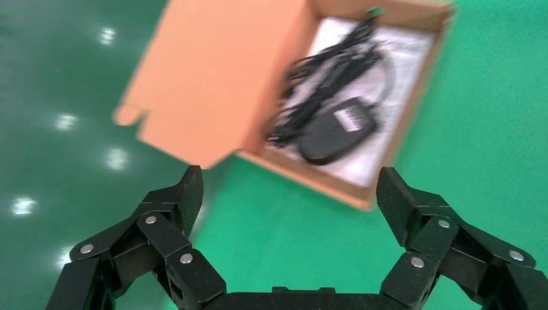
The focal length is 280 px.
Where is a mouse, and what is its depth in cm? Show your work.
Location: (339, 132)
Edge pixels: (301, 154), (370, 110)
Span in pixels = sqrt((370 - 301)^2 + (154 - 110)^2) = 82 px
True span: about 10.0 cm
Depth = focal length * true span / span in pixels = 280 * 10.0 / 82 = 34.1 cm
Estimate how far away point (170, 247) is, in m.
0.09
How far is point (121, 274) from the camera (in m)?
0.10
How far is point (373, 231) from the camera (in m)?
0.33
